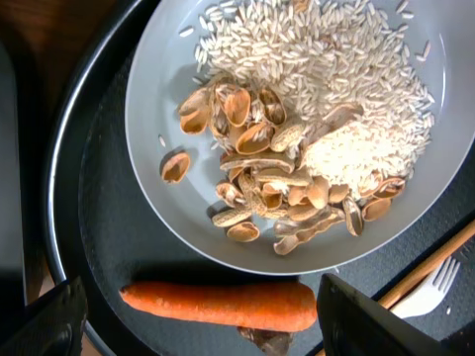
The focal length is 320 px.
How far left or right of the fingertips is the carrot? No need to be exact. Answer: 41 millimetres to the right
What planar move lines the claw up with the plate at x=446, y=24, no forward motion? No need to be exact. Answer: 121 millimetres to the right, 72 millimetres up
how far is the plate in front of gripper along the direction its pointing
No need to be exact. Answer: 106 millimetres
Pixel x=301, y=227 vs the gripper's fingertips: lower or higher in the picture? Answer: higher
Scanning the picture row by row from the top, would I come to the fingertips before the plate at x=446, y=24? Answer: no
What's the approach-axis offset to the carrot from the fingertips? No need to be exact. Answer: 79 millimetres
